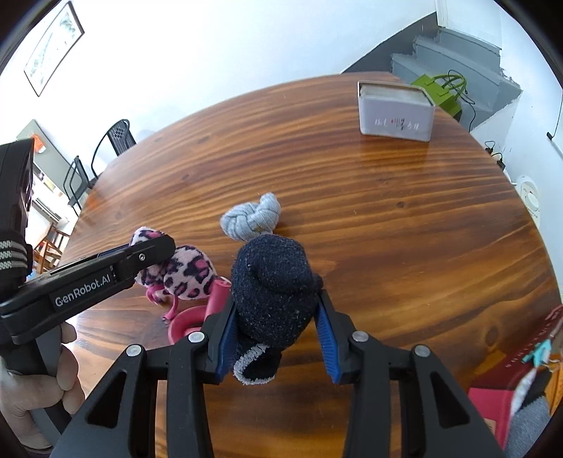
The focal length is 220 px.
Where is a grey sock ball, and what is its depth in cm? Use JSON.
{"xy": [252, 220], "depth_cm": 18.7}
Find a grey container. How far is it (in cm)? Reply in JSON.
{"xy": [393, 112], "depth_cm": 21.4}
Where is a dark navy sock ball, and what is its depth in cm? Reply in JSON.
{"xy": [274, 278], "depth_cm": 9.3}
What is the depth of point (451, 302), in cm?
13.1
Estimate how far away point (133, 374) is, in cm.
5.0
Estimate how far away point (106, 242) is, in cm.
31.1
